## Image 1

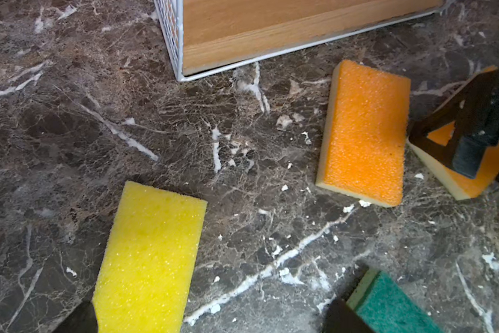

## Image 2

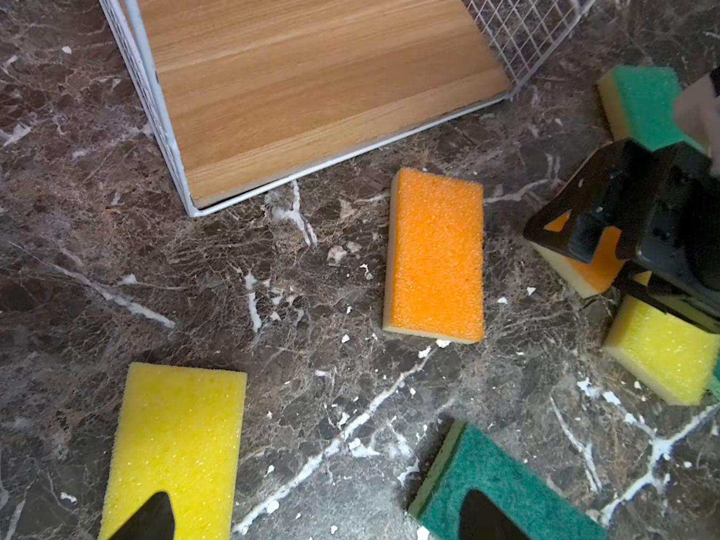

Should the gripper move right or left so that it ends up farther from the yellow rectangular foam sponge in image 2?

right

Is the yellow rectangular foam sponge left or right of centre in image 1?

left

